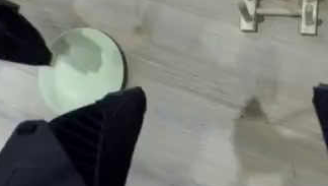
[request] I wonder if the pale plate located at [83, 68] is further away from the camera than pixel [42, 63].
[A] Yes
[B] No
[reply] A
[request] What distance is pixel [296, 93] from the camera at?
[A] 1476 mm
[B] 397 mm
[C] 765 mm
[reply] B
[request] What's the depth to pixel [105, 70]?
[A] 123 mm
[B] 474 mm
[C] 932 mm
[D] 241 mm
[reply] B
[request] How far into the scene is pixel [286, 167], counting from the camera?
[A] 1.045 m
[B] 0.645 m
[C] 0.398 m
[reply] C
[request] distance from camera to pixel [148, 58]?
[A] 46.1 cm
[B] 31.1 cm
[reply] A
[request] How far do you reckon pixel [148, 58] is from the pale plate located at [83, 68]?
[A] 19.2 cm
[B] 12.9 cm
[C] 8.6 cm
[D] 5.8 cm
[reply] C
